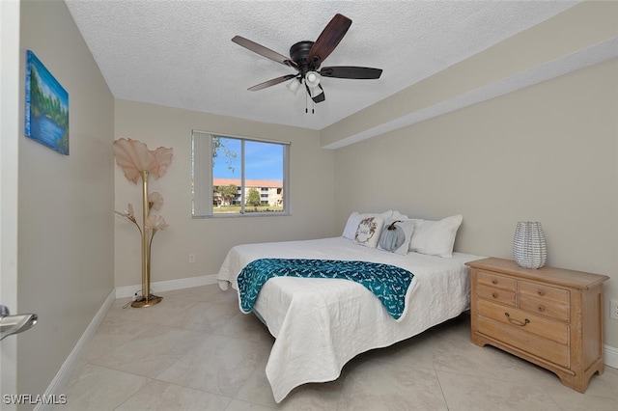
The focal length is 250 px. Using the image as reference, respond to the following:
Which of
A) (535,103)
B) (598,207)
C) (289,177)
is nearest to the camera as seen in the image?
(598,207)

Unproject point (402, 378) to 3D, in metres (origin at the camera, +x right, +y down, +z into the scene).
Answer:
(0.63, 1.18, 1.71)

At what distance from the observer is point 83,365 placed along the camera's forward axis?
71.6 inches

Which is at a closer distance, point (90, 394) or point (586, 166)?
point (90, 394)

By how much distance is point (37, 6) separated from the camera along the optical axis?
1.31 metres

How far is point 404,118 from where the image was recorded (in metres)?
3.00

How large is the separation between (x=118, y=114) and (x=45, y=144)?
2.21 m

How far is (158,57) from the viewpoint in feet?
7.42

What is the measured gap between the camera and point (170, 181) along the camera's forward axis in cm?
343

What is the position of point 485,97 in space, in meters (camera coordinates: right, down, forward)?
(1.73, -1.06, 2.47)

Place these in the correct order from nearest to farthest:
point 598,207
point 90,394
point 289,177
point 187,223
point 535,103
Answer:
point 90,394 < point 598,207 < point 535,103 < point 187,223 < point 289,177

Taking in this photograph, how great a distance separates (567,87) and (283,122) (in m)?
3.27

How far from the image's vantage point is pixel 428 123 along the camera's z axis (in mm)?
3088

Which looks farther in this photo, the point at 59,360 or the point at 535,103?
the point at 535,103

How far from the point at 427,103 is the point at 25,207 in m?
3.16

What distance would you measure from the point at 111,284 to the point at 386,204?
366 cm

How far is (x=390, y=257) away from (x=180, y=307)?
240 cm

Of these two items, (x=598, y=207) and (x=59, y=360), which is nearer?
(x=59, y=360)

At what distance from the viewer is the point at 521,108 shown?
7.47 ft

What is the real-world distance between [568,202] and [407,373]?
6.09 feet

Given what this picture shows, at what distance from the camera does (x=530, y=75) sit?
2.03m

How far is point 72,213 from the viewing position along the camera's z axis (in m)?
1.77

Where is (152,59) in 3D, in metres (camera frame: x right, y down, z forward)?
(-1.43, -1.33, 2.29)
